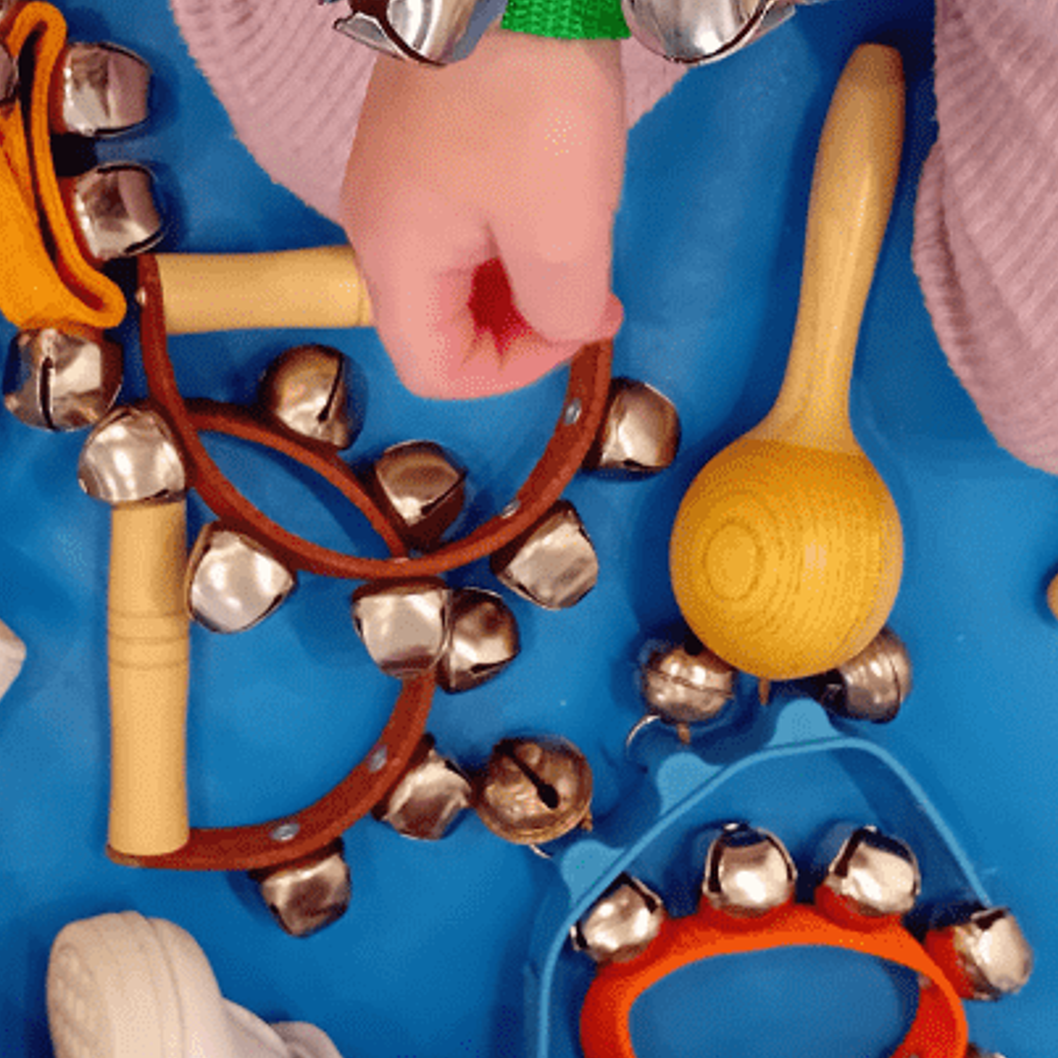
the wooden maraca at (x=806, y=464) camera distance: 0.66 m
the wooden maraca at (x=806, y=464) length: 0.17 m
